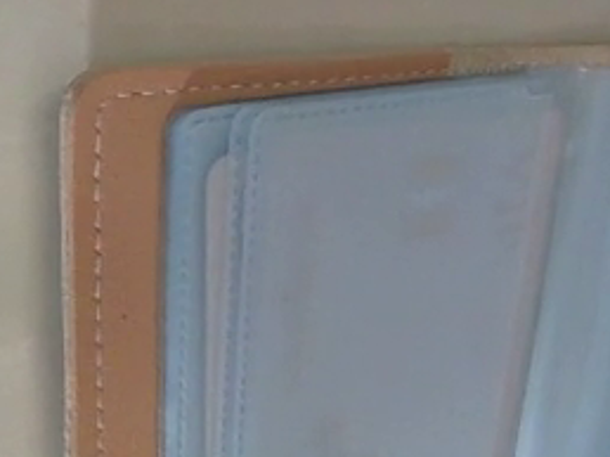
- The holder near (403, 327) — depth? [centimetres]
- Approximately 13.8cm
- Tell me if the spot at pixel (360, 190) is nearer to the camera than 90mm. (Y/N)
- N
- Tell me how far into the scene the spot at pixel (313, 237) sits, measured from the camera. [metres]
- Approximately 0.124m
